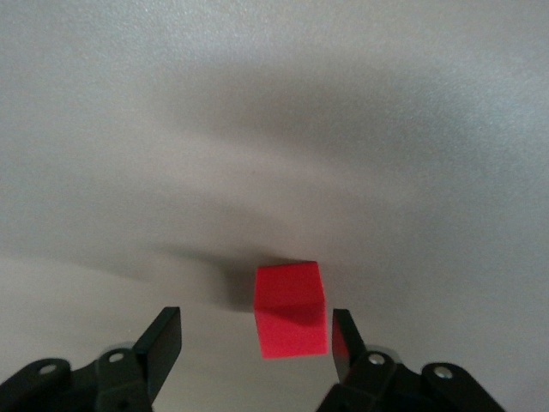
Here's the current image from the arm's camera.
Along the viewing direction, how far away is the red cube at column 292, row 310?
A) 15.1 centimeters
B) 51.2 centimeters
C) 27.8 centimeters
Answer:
A)
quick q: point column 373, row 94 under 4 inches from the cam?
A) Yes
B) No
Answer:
B)
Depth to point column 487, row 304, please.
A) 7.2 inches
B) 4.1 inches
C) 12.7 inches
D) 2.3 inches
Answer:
A)
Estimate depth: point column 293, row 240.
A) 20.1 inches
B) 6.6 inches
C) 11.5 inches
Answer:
B)
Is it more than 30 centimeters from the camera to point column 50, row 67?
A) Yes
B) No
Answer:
B)
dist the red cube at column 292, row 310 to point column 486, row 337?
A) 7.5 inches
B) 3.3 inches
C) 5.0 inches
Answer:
C)
